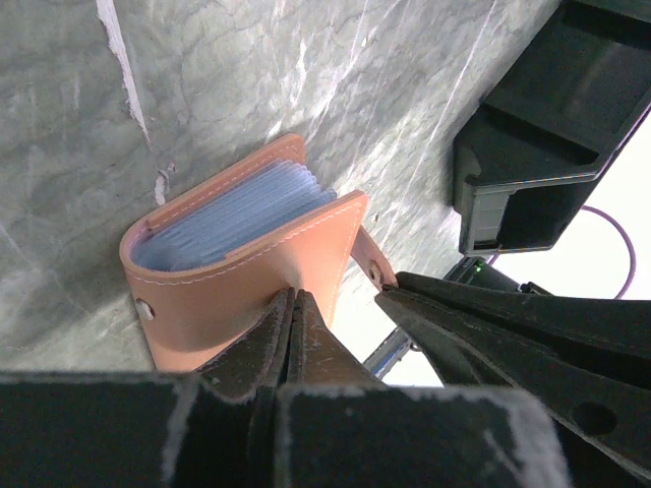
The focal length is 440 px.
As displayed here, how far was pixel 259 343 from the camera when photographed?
0.096 m

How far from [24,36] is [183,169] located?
4.9 cm

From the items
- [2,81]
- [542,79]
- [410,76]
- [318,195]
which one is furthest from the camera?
[542,79]

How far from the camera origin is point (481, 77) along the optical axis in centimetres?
25.3

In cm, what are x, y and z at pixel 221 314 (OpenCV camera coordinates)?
(-3.0, 2.0, 12.6)

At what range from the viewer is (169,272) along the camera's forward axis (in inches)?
4.29

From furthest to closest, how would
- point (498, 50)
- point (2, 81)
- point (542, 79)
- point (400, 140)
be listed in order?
1. point (542, 79)
2. point (498, 50)
3. point (400, 140)
4. point (2, 81)

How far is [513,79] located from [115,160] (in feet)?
0.834

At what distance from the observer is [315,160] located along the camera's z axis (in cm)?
16.6

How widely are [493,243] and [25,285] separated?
31.0cm

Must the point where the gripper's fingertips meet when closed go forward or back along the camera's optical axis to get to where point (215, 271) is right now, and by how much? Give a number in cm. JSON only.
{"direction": "back", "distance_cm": 3.6}

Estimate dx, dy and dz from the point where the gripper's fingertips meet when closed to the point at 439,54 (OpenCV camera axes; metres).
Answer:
(0.061, -0.103, 0.047)

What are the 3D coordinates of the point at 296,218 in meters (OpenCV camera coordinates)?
(-0.009, -0.008, 0.136)

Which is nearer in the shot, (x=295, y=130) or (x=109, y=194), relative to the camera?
(x=109, y=194)

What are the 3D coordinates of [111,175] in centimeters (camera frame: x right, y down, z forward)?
(-5.0, -1.6, 10.2)

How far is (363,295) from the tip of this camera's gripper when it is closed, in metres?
0.165

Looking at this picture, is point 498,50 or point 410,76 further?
point 498,50

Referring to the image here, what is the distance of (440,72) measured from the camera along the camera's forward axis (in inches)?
8.13

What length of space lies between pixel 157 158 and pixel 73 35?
3.5cm

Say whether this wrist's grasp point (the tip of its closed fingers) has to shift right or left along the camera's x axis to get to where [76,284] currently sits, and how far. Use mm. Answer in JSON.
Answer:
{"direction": "left", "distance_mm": 54}

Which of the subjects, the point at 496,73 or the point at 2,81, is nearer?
the point at 2,81

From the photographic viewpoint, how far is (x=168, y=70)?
98 mm

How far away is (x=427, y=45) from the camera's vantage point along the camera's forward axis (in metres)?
0.184

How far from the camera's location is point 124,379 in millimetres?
34

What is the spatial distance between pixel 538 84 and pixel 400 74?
0.135 meters

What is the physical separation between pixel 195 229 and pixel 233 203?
0.014 metres

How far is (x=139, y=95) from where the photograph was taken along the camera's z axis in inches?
3.79
